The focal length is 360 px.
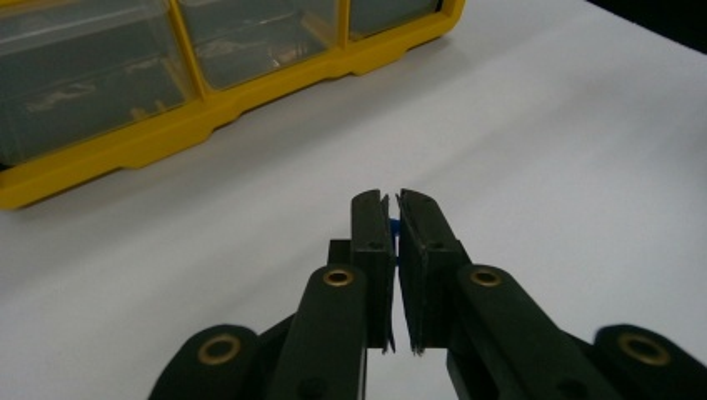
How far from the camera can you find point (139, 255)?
0.206 m

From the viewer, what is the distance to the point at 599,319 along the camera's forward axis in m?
0.203

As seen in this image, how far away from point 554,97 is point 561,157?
0.249ft

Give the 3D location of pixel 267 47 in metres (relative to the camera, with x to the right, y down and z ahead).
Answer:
(-0.062, -0.109, 0.258)

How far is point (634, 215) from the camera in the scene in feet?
0.811

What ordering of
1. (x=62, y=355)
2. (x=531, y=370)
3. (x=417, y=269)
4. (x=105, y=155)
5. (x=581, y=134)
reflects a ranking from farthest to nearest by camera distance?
(x=581, y=134) > (x=105, y=155) > (x=62, y=355) > (x=417, y=269) > (x=531, y=370)

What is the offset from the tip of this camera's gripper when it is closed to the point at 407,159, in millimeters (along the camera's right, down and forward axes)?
(29, -37, 152)

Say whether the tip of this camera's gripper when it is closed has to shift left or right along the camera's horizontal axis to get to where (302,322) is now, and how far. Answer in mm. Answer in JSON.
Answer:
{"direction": "left", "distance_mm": 18}

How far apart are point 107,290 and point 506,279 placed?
0.206 m

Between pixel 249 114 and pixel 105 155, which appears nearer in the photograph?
pixel 105 155

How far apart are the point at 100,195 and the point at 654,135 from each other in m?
0.419

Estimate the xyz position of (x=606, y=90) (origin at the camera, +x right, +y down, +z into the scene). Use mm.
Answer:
(232, -101, 331)

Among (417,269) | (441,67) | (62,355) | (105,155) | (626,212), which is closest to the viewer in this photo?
(417,269)

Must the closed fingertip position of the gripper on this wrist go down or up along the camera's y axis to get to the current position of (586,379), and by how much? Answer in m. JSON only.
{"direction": "down", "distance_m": 0.017}

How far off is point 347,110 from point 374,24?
83mm

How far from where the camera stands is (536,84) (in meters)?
0.331

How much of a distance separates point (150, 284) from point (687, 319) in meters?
0.303

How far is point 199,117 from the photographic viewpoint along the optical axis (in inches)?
9.59

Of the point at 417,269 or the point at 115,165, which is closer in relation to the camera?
the point at 417,269

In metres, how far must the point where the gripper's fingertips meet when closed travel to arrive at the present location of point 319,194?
0.132

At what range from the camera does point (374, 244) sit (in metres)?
0.080

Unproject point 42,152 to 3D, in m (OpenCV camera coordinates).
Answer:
(-0.184, -0.028, 0.212)

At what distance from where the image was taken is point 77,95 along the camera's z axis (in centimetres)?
20.4

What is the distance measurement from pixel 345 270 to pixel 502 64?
342mm

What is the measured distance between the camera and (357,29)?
298 millimetres

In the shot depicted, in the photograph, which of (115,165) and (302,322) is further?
(115,165)

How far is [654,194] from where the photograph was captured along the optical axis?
260 mm
